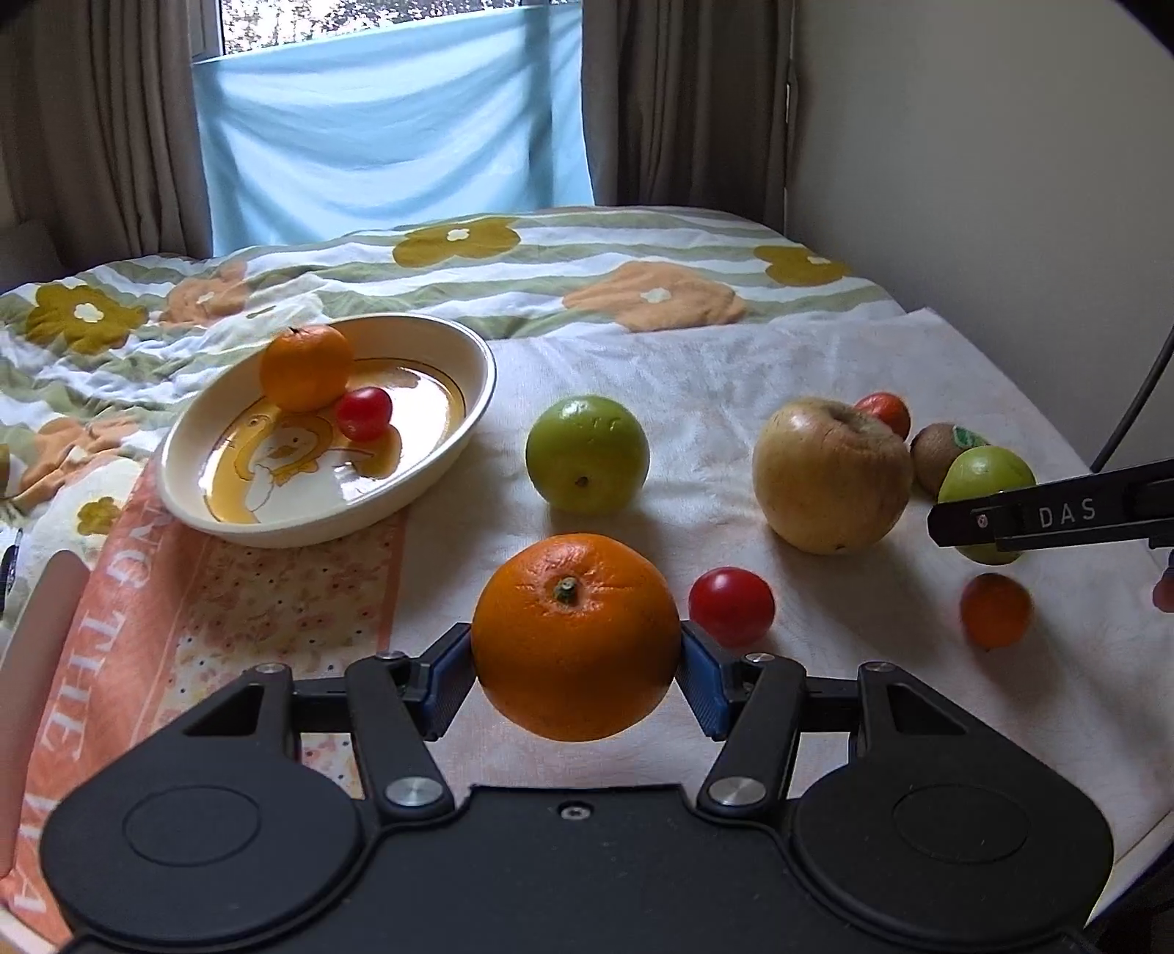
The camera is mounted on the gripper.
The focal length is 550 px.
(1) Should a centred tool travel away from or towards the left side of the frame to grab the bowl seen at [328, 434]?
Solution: towards
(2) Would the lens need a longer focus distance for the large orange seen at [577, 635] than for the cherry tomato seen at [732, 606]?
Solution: no
